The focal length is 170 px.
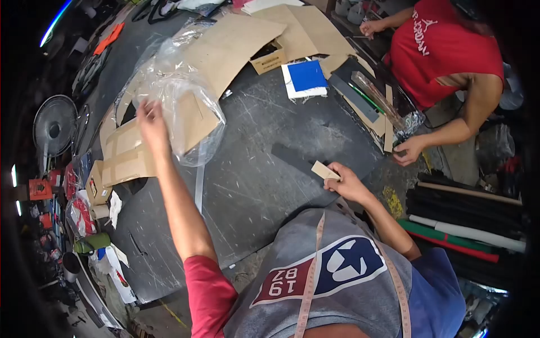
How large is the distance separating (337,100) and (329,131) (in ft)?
0.379

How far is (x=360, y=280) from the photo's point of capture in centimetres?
19.1

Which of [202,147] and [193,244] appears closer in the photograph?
[193,244]

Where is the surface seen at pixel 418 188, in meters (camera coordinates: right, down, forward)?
(1.474, 0.119, 1.251)

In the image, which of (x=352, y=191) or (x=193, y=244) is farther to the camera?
(x=352, y=191)

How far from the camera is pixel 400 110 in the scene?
0.489 metres

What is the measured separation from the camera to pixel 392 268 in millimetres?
178

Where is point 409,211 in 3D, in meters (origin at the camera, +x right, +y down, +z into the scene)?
(1.373, 0.338, 1.281)

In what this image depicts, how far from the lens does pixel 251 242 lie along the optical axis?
1.808ft

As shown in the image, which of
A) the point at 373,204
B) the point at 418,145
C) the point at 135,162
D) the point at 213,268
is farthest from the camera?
the point at 135,162

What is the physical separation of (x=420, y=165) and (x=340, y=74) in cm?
146.0

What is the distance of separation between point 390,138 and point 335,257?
1.553ft

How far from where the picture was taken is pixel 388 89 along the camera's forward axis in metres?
0.475

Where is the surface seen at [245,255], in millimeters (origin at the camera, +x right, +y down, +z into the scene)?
(-88, 274, 553)

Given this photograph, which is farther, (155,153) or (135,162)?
(135,162)

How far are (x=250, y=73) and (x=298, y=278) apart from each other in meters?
0.619

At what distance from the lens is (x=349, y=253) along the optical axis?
25.3cm

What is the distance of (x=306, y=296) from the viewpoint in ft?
0.615

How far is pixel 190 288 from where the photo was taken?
249mm

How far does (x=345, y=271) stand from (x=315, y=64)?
610mm

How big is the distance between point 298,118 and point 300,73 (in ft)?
0.541

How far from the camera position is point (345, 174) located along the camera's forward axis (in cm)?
41.0

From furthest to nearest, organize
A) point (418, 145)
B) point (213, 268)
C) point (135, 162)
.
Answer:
point (135, 162) > point (418, 145) > point (213, 268)
